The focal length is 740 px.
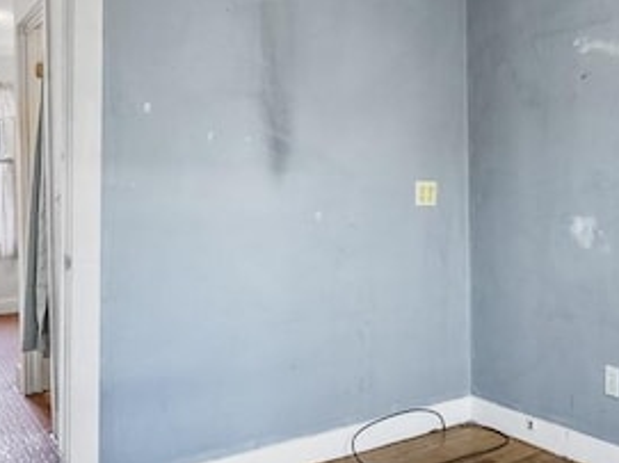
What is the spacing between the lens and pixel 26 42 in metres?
4.77

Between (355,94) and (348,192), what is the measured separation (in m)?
0.46

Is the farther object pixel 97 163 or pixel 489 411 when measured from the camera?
pixel 489 411

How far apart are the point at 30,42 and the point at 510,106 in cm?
294

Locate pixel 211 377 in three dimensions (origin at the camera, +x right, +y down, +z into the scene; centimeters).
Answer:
(-37, 58, 315)

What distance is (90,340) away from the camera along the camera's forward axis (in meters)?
2.92

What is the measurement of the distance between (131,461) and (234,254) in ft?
2.84

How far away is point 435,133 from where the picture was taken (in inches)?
143

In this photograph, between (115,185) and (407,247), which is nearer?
(115,185)

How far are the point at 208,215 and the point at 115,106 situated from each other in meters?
0.55

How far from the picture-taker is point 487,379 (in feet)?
12.1

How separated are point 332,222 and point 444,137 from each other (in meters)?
0.76

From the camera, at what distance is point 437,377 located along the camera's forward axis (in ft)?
12.1

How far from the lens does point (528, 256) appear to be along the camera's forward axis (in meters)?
3.37

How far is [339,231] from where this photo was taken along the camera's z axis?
341cm

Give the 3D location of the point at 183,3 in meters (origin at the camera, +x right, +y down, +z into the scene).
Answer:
(-0.48, -0.91, 3.01)

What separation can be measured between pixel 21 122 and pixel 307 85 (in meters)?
2.39

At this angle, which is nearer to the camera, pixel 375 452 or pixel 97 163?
pixel 97 163

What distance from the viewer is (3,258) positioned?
796 centimetres

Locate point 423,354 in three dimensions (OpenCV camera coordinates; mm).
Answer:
(577, 609, 3658)

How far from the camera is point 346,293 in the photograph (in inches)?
136
